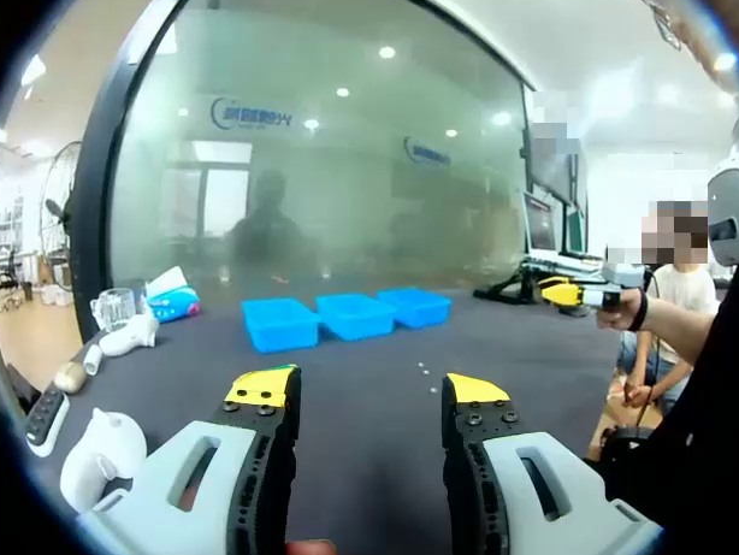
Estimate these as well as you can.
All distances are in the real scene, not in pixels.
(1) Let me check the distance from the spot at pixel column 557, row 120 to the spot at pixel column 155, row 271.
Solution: 167.7 centimeters.
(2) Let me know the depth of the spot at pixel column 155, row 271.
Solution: 49.1 centimeters.
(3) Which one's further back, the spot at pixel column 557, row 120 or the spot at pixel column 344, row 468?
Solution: The spot at pixel column 557, row 120.
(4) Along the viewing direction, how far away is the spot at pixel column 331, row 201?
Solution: 71.5 centimeters.
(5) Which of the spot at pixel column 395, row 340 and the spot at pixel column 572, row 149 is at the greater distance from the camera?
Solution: The spot at pixel column 572, row 149.
